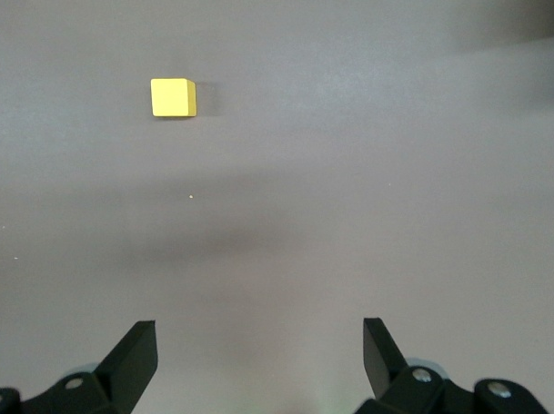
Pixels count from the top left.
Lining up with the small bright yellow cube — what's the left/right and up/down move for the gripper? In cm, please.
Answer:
Pointing the fingers straight at the small bright yellow cube calls for a shift of 13.5 centimeters left and 16.3 centimeters up.
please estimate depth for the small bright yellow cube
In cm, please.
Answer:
The depth of the small bright yellow cube is 47.4 centimeters.
